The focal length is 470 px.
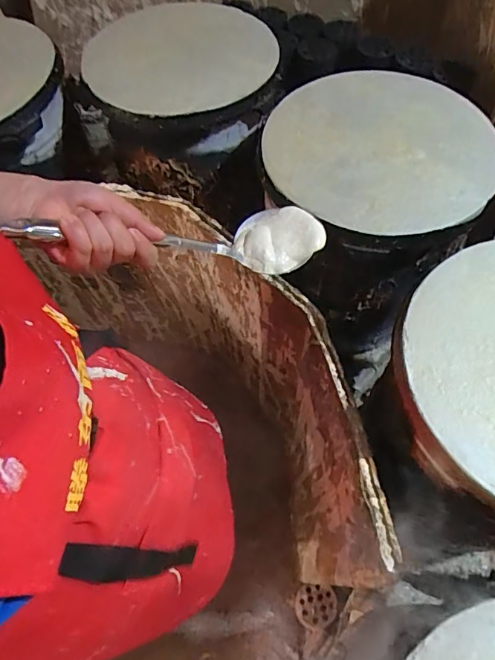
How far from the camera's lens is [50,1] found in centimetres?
142.1

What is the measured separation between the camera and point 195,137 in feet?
2.844

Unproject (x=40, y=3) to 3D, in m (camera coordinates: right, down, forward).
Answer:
(-0.650, -1.026, 1.436)

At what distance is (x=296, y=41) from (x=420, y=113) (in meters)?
0.538

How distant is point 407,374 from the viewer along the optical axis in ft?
1.892

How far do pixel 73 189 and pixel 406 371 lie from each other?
1.384 feet

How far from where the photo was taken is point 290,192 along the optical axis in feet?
2.396

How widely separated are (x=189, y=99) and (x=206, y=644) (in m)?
1.236

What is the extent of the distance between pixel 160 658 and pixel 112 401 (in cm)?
105.8

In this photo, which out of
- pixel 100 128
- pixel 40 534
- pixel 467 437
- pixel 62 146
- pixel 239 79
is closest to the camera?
pixel 40 534

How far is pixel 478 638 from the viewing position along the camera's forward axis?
1.448 feet

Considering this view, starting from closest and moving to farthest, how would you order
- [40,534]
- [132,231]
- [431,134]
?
[40,534] < [132,231] < [431,134]

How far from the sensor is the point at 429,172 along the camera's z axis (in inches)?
29.25

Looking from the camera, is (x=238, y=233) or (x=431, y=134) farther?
(x=431, y=134)

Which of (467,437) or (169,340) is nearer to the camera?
(467,437)

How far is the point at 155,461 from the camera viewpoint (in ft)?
1.641

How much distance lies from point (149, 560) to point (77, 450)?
0.244 meters

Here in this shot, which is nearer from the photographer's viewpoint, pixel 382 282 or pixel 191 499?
pixel 191 499

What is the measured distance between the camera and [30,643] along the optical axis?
40.4 cm

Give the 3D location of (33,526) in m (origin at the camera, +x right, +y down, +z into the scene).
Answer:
(-0.127, 0.116, 0.278)

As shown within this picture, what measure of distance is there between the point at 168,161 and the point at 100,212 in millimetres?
582

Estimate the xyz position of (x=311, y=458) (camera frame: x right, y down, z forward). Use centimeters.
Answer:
(13.6, 27.2, 100.6)

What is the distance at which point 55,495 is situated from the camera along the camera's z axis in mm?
298
